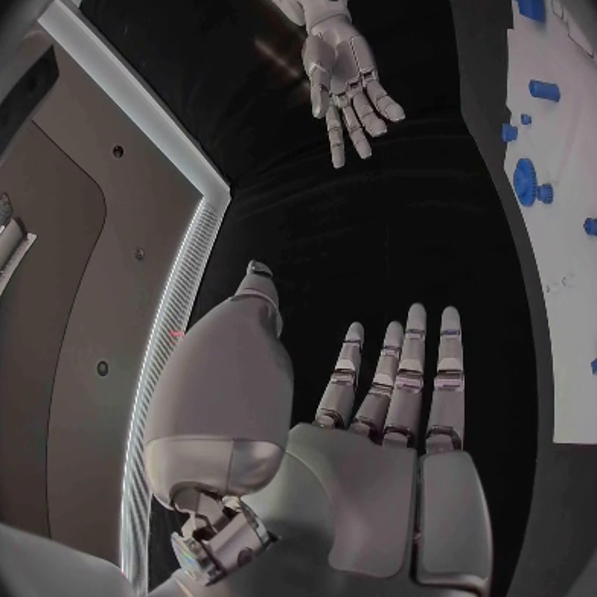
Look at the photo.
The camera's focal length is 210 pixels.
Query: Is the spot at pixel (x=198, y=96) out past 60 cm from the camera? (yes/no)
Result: yes
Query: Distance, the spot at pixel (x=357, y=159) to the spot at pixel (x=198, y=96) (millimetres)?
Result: Best guess: 1058 mm.
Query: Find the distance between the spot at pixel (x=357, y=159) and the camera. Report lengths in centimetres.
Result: Roughly 93.3 cm.
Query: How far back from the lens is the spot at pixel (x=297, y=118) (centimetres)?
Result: Roughly 106.5 cm.
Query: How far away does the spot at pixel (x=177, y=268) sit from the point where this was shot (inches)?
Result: Maybe 48.0 in.
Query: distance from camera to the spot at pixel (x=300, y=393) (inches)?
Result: The camera is 27.0 in from the spot at pixel (x=300, y=393).
